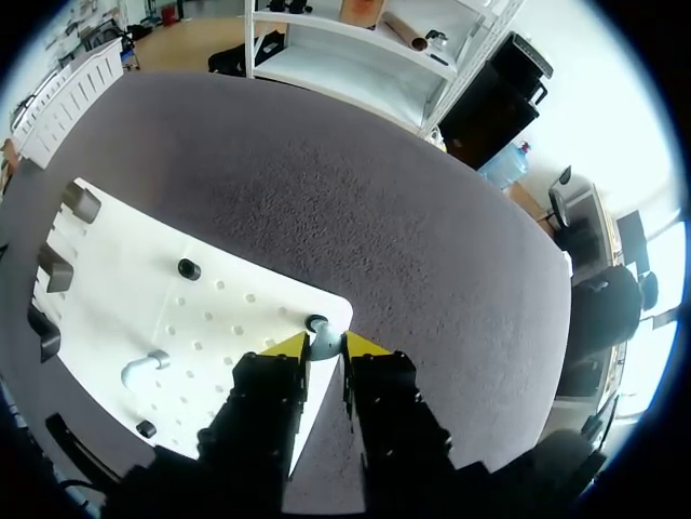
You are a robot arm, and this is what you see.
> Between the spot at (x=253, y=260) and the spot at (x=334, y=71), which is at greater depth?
The spot at (x=334, y=71).
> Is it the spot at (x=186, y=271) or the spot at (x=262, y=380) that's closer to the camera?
The spot at (x=262, y=380).
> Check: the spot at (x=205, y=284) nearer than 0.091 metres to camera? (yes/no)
No.
